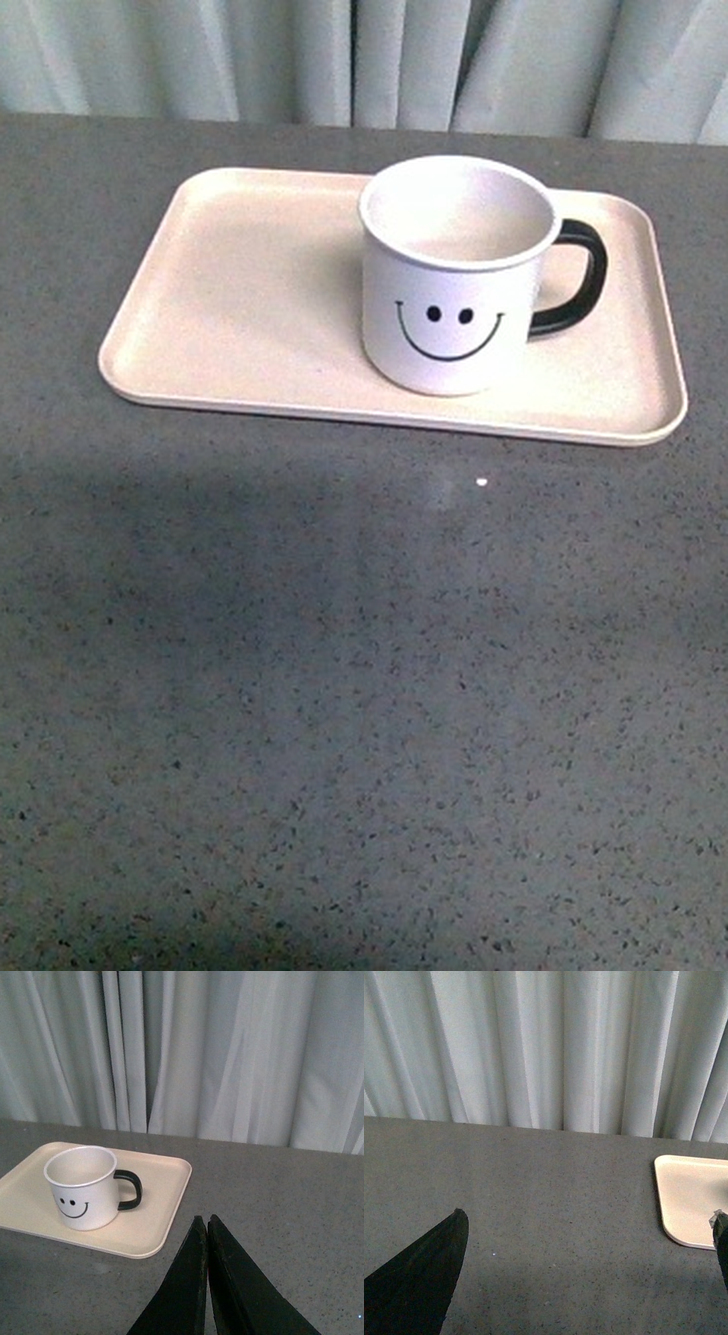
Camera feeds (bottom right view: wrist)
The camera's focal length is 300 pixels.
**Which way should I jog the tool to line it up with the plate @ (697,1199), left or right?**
right

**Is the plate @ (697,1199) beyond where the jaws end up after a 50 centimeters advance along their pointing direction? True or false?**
false

